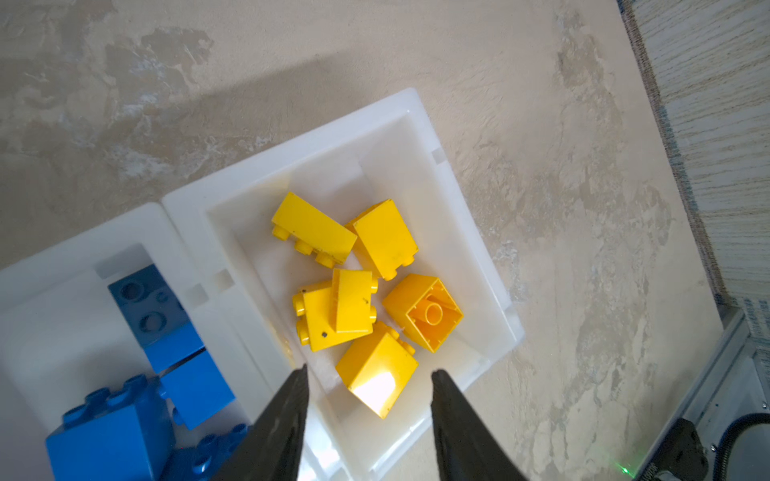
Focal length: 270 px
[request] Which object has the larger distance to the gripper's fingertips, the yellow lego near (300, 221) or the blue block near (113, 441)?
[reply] blue block
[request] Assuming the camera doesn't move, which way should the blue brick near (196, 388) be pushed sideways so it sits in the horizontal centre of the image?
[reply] right
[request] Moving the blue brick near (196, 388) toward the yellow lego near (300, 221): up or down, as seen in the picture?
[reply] up
